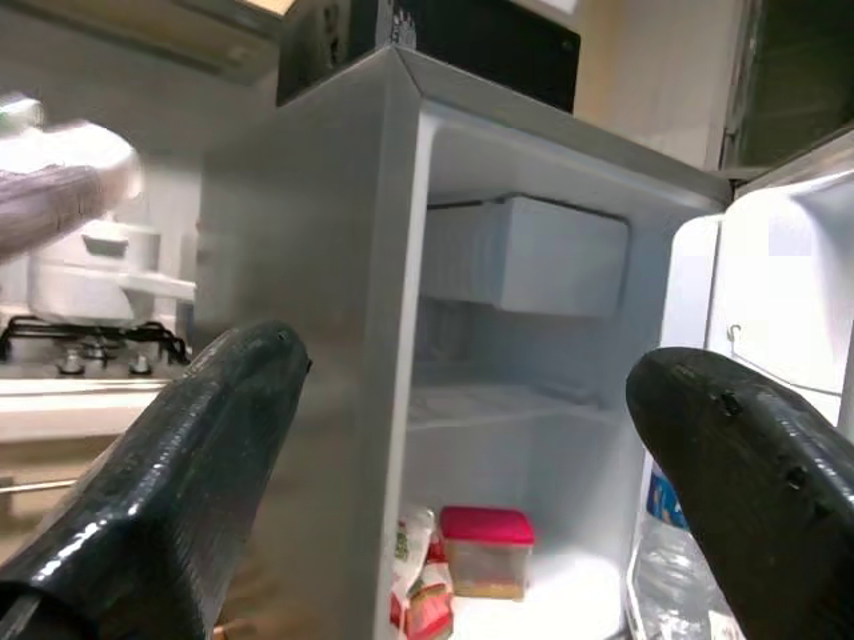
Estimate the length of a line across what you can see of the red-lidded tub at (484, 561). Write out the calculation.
Real size ~ 8.4 cm
Edges: (482, 596), (488, 509)
Apparent size = sqrt((488 - 482)**2 + (596 - 509)**2) = 87 px
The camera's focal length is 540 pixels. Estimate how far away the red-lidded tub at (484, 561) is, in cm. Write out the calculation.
Depth = focal length * real size / apparent size = 540 * 8.4 / 87 = 52.1 cm
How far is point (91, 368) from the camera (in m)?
0.710
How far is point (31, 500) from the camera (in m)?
0.588
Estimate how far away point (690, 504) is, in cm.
8.3
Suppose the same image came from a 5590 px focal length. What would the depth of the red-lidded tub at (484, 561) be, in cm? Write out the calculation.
Depth = focal length * real size / apparent size = 5590 * 8.4 / 87 = 539.7 cm
